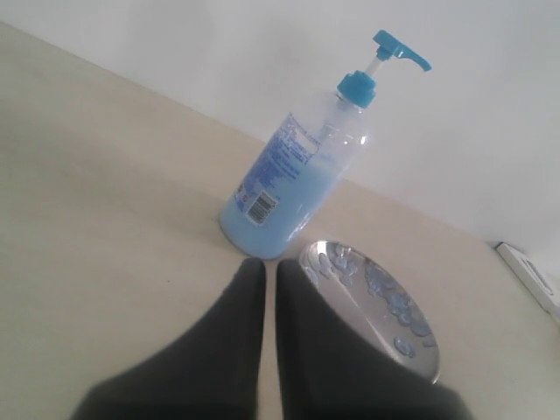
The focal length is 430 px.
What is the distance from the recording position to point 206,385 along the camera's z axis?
0.188ft

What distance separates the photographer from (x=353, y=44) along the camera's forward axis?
65.6 centimetres

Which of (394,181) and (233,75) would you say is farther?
(394,181)

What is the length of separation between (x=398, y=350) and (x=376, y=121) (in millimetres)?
409

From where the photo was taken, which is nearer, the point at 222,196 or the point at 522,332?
the point at 222,196

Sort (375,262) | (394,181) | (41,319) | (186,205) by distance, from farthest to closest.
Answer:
1. (394,181)
2. (375,262)
3. (186,205)
4. (41,319)

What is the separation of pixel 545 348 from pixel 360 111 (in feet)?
2.059

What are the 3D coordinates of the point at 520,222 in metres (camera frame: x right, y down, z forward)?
(0.566, 0.076, 1.017)

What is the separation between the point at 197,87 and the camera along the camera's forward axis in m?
0.656

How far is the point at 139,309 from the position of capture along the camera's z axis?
0.324 metres

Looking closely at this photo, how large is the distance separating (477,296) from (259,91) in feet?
1.655

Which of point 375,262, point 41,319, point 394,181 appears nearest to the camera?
point 41,319

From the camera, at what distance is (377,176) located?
0.843 metres

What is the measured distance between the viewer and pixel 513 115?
2.644 feet

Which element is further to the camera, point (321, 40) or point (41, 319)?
point (321, 40)

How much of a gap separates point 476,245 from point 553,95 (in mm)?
352

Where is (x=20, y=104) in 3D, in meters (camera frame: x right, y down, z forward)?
(-0.260, -0.087, 0.439)

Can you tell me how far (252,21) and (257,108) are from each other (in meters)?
0.140

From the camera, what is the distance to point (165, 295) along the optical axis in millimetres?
348

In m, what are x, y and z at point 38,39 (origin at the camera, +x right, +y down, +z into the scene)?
(-0.313, -0.196, 0.567)

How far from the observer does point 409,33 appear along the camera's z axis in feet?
2.174

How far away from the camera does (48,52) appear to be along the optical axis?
0.559 m

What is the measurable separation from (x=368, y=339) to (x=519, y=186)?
65.4 cm
